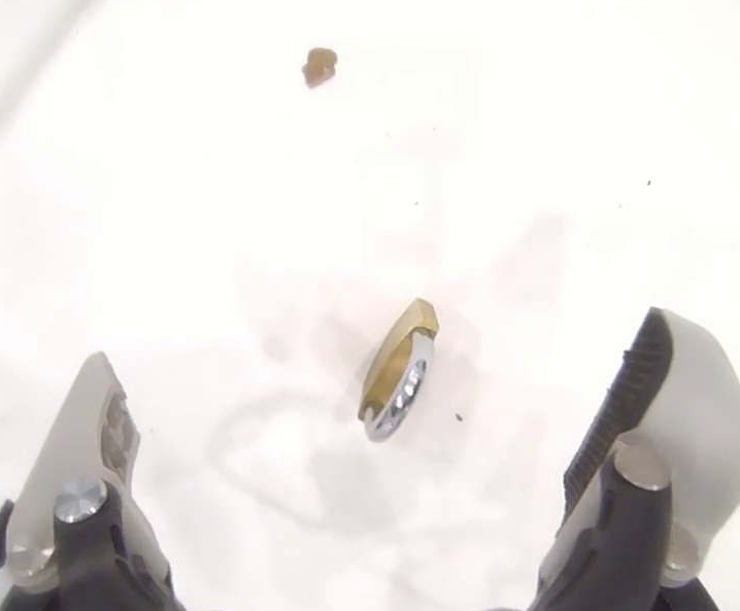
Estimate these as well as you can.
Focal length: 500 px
Say how far the spot at pixel (453,556) is from the spot at pixel (586,285). Measure in cm.
13.6cm
Give me the difference in range between the spot at pixel (586,285) and the spot at pixel (710,455), the first being farther. Measure in cm.
11.8cm
Which is farther away in this picture, the spot at pixel (203,598) or the spot at pixel (31,181)?
the spot at pixel (203,598)
please estimate depth for the spot at pixel (212,595)
Measure in cm.
23.7cm
